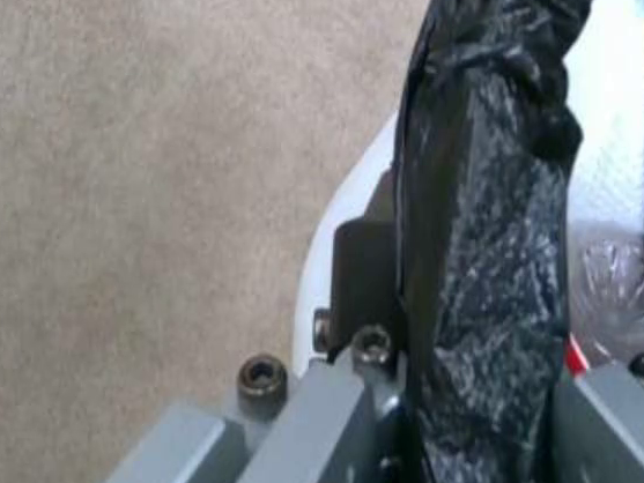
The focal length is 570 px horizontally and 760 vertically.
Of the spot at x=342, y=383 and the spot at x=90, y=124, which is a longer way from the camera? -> the spot at x=90, y=124
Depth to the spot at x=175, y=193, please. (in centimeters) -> Maybe 56.0 centimetres.
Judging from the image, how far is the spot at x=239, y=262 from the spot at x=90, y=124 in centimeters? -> Somewhere around 17.0 centimetres.
